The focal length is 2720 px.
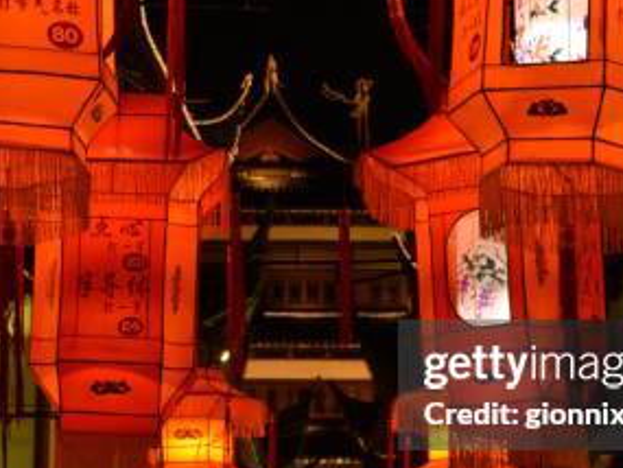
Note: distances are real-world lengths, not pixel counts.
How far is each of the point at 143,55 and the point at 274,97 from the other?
2.68 meters

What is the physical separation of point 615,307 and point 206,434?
15944 millimetres

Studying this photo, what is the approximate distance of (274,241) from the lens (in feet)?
56.1

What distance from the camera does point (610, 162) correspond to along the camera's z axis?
716cm

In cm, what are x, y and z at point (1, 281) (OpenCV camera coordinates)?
(-100, 15, 870)

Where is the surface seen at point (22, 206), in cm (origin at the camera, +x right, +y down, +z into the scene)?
(-78, -7, 737)

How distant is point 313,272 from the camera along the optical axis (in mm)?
17783

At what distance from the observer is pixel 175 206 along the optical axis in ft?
29.7

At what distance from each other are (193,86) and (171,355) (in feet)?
16.1

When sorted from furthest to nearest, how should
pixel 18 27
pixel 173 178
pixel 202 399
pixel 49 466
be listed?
pixel 49 466 → pixel 202 399 → pixel 173 178 → pixel 18 27

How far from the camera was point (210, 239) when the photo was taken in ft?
60.1

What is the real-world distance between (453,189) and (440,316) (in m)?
0.59

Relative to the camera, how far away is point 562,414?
32.2 feet

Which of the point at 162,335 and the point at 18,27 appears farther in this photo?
the point at 162,335

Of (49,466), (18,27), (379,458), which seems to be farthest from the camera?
(49,466)

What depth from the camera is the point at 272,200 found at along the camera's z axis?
15.1 metres

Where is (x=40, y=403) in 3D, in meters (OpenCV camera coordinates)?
(-2.59, 1.62, 25.97)

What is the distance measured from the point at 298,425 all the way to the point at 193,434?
807 cm

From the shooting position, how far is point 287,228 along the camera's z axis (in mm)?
16734

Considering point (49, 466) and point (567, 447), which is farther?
point (49, 466)

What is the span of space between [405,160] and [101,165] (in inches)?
39.9

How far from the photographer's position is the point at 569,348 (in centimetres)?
948
